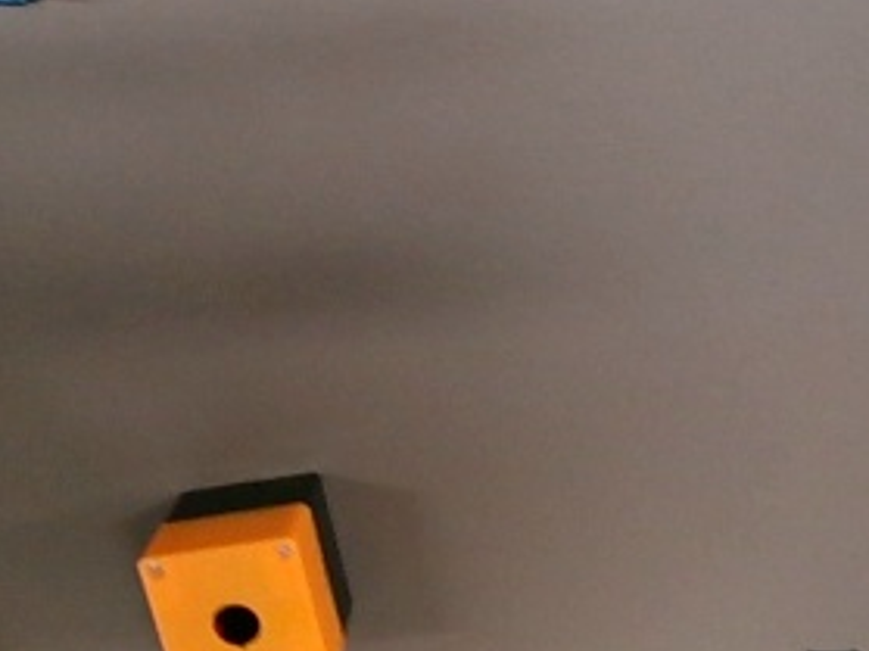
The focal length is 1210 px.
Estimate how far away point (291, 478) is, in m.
0.583
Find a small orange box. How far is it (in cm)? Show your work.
Location: (244, 568)
Endpoints: (151, 605), (342, 578)
Apparent span = √((342 − 151)² + (605 − 578)²) = 193 px
Physical span ≈ 8.7 cm
Distance = focal length × physical span / apparent span = 1210 × 8.7 / 193 = 54.5 cm
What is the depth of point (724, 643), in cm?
60.6
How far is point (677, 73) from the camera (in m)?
0.525
